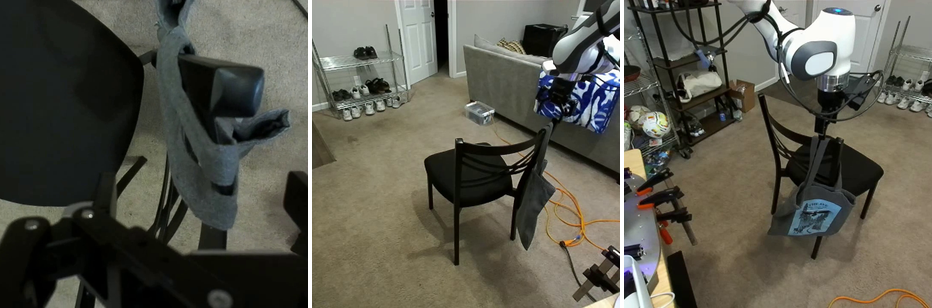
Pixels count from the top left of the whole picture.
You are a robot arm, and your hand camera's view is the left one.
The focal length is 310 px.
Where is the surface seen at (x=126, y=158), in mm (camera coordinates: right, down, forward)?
(-99, 16, 1135)

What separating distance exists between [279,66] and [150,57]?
0.54 metres

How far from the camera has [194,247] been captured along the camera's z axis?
1229 mm

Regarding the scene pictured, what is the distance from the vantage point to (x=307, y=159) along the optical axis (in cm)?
105.9

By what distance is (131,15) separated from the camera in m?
0.97

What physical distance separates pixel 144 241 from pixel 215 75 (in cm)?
9.3

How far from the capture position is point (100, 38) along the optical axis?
0.57m

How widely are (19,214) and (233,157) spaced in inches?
50.02

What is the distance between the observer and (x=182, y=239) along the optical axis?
1.22 meters

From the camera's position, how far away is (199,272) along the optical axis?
3.04 inches

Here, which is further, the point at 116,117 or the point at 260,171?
the point at 260,171

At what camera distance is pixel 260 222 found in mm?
1158

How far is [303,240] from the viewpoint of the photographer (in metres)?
1.10

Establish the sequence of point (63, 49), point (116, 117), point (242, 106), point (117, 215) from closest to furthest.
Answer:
1. point (242, 106)
2. point (63, 49)
3. point (116, 117)
4. point (117, 215)

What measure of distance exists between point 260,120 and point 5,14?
471 millimetres

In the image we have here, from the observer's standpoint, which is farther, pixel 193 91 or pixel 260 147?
pixel 260 147

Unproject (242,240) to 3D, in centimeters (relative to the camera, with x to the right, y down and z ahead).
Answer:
(33.1, 32.6, 119.4)

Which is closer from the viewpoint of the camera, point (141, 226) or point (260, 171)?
point (260, 171)

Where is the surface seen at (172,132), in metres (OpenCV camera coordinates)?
(0.014, -0.017, 0.245)

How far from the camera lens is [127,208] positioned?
120.4cm

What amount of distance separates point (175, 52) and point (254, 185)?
3.052ft

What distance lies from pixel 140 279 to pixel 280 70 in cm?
101.6

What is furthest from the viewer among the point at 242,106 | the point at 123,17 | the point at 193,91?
the point at 123,17
